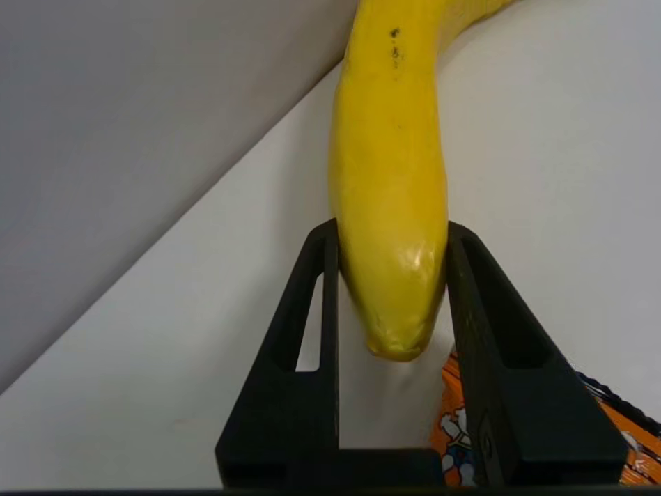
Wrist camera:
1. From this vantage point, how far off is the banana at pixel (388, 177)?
11.8 cm
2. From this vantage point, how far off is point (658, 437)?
11.3 cm
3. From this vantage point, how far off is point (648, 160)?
17.2 cm
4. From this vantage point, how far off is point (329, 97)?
20.6 cm
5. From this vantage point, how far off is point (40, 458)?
16.0 cm
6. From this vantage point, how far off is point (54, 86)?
11.7 cm
